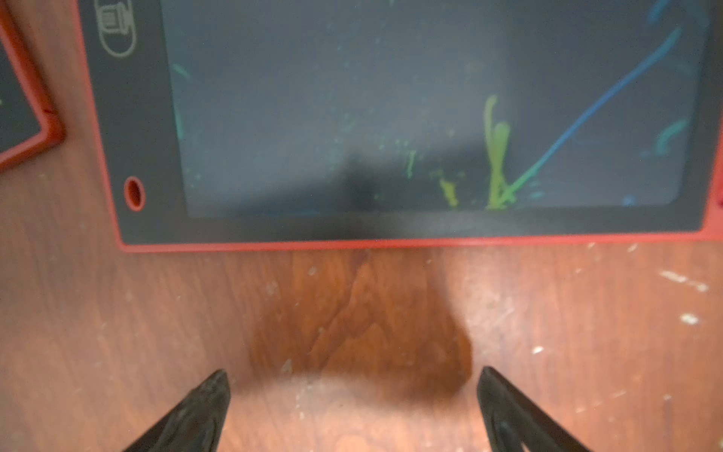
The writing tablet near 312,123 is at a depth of 0.088 meters.
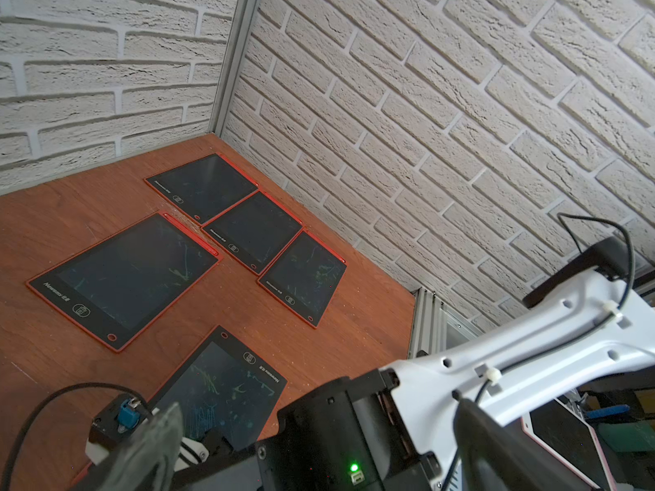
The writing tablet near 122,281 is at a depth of 0.409 meters.
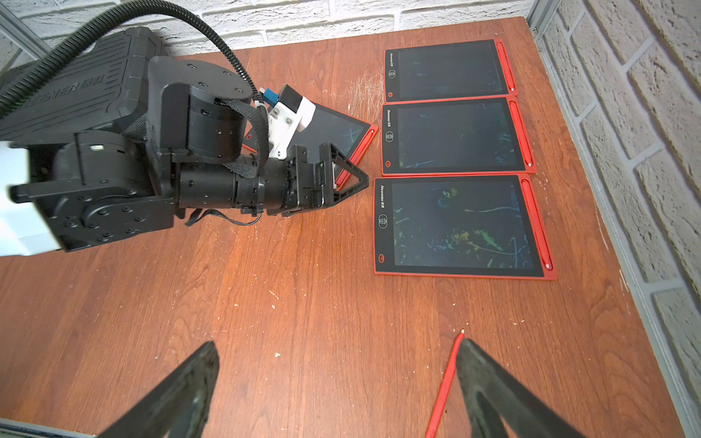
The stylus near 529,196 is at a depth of 0.349 meters.
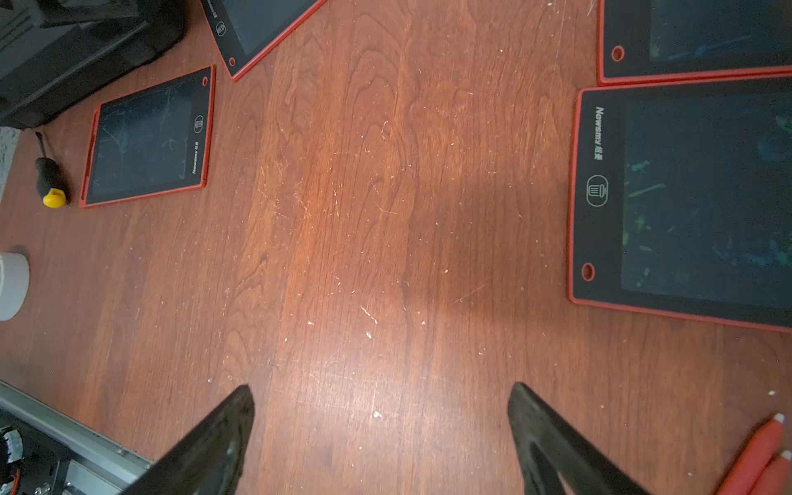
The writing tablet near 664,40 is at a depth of 0.192 meters.
